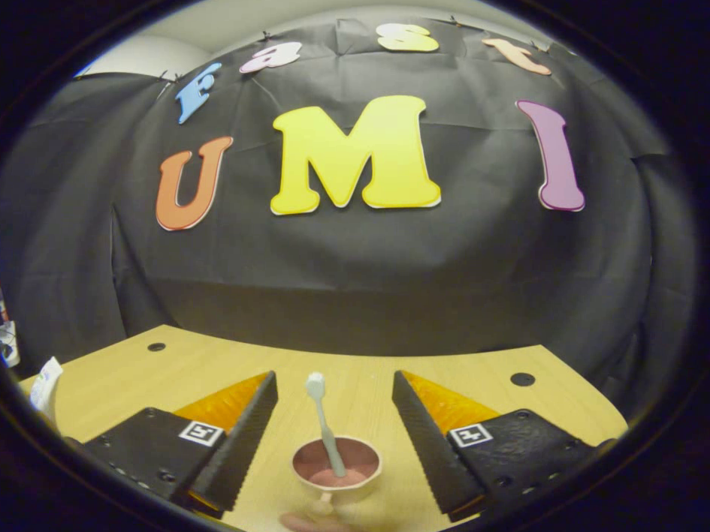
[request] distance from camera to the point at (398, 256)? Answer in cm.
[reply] ~43.8cm
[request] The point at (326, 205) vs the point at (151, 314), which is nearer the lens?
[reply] The point at (326, 205)
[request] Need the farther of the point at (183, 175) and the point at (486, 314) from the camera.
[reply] The point at (183, 175)
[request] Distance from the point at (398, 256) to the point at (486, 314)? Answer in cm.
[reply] ~22.9cm
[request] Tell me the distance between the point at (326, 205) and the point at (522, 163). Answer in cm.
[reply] ~42.1cm
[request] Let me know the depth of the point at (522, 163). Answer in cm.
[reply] ~35.3cm
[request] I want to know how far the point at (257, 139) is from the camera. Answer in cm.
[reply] ~48.7cm
